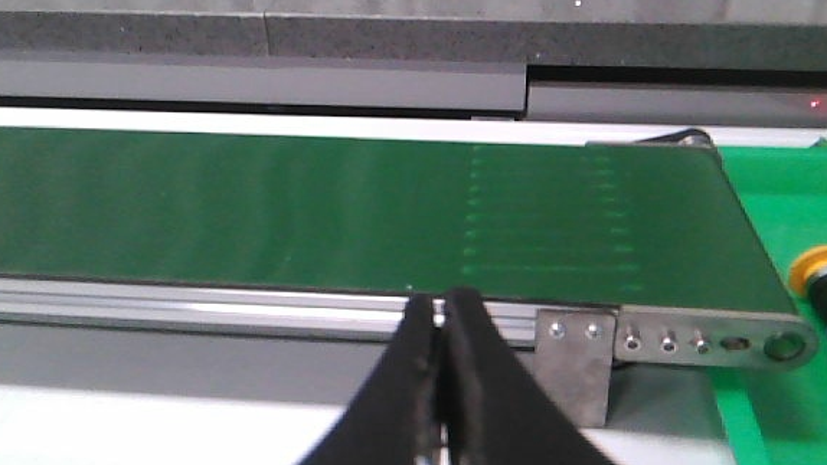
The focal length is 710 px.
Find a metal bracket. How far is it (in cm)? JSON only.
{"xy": [574, 353], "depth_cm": 31.4}
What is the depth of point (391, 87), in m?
0.633
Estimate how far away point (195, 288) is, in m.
0.323
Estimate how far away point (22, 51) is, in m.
0.636
